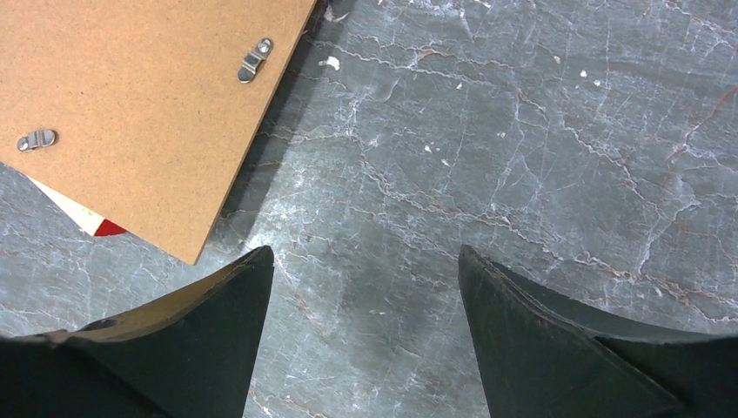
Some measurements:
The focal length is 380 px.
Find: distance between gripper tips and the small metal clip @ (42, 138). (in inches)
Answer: about 6.8 in
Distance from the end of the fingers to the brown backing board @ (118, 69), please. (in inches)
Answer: about 6.0 in
